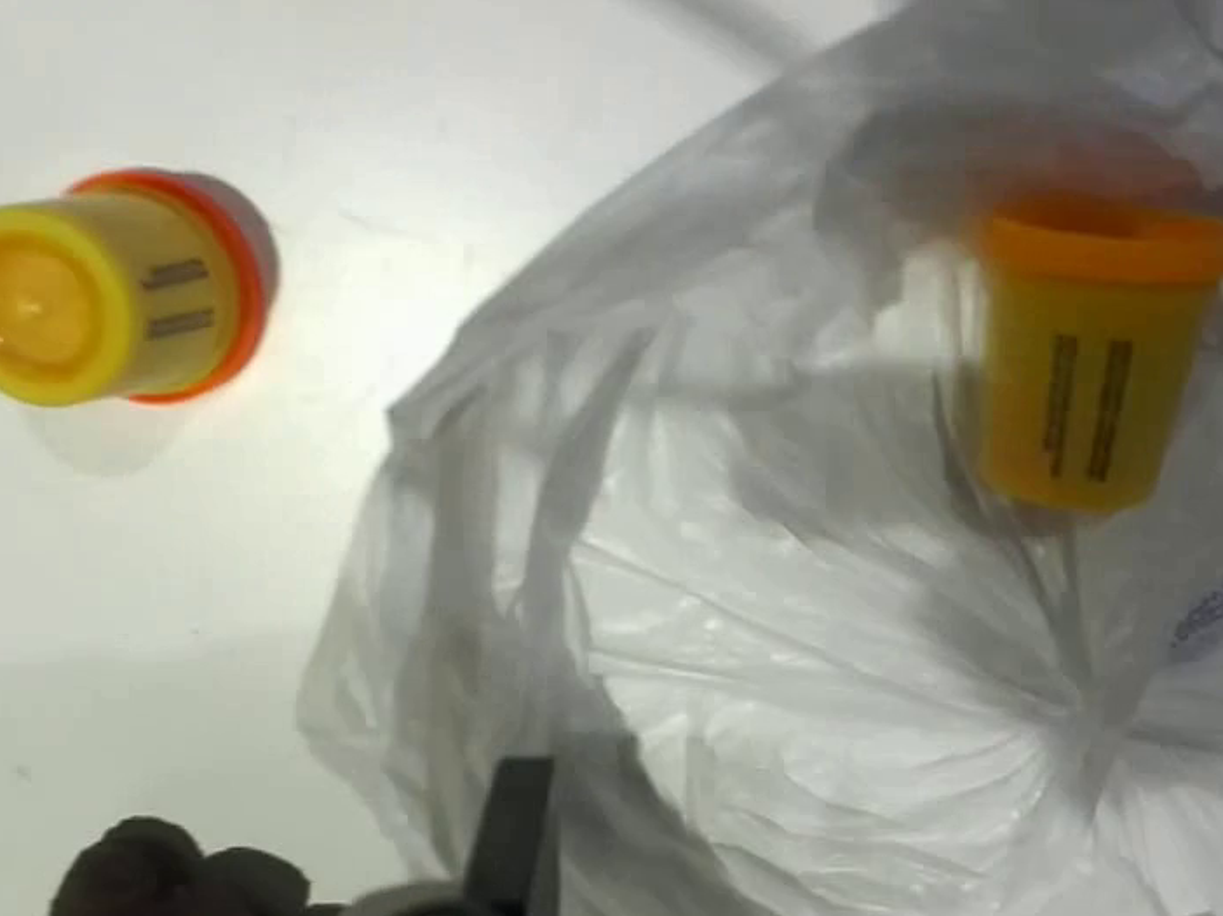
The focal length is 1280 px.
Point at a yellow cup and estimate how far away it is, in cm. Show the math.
Location: (1103, 269)
Endpoints: (1064, 507), (1118, 202)
Apparent size = √((1118 − 1064)² + (507 − 202)²) = 310 px
Physical size ≈ 6.0 cm
Distance = focal length × physical size ÷ apparent size = 1280 × 6.0 ÷ 310 = 24.8 cm
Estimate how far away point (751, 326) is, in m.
0.28
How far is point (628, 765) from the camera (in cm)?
32.4
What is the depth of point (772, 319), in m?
0.28
